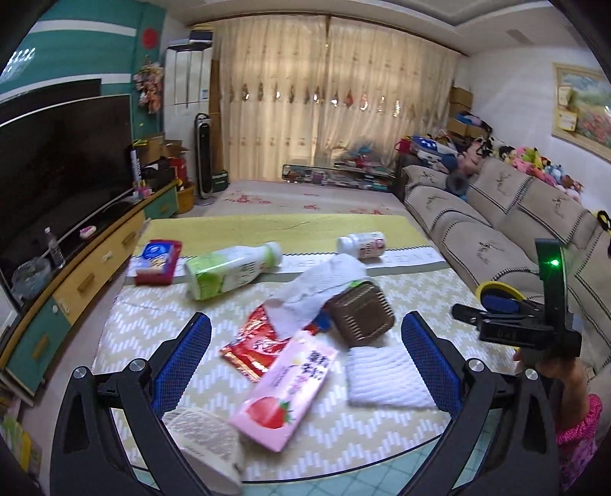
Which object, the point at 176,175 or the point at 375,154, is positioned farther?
the point at 375,154

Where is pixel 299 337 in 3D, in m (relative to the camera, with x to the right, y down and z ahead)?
(-0.004, 0.088, 0.231)

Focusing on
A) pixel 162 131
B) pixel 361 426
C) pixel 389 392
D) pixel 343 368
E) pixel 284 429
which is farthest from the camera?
pixel 162 131

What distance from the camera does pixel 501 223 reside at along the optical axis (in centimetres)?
137.8

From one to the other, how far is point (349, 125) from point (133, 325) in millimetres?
2963

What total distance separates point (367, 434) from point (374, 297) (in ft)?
0.515

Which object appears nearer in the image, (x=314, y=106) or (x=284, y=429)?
(x=284, y=429)

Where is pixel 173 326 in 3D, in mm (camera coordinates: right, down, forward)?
(-173, 100, 267)

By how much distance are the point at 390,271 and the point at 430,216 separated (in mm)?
1524

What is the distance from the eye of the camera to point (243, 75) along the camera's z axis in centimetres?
214.9

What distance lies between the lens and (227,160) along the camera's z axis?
2732 mm

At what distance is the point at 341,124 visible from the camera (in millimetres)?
2574

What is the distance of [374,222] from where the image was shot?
0.527 m

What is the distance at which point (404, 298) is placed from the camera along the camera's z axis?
0.353 meters

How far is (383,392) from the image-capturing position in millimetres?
213

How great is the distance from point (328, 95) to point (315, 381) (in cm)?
295.6

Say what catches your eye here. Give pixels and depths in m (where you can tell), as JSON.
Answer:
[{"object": "small white bottle", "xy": [362, 244], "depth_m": 0.406}, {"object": "pale paper bag", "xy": [206, 446]}, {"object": "red-and-blue packet", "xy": [157, 261], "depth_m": 0.330}, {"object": "crumpled white tissue", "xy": [324, 289], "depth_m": 0.313}, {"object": "sofa", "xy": [496, 221], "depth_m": 1.442}, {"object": "green-and-white bottle", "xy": [229, 269], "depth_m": 0.308}]

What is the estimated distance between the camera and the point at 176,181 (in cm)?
194.3
